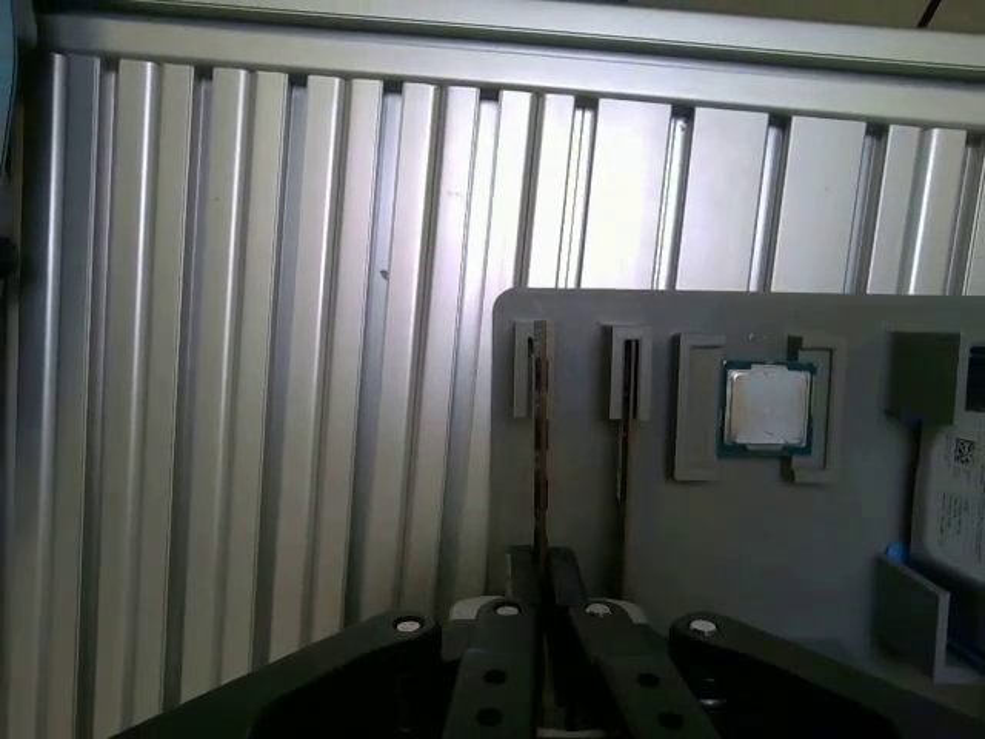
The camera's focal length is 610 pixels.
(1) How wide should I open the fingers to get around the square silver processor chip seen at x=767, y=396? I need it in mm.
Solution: 32 millimetres
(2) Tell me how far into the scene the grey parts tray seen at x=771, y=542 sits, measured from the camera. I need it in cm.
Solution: 24.8 centimetres or so.
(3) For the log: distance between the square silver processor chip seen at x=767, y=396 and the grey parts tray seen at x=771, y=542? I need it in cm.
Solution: ~6.3 centimetres
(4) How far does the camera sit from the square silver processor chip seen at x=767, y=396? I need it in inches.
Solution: It's about 9.1 inches away.
